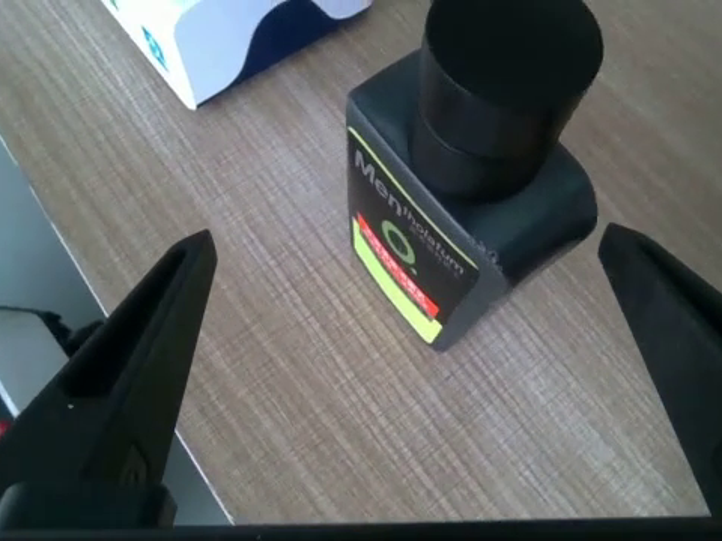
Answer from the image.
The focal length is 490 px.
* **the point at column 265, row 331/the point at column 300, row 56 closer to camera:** point at column 265, row 331
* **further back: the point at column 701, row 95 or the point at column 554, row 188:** point at column 701, row 95
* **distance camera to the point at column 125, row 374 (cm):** 8
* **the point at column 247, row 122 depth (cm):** 23
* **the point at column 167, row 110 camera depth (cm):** 23
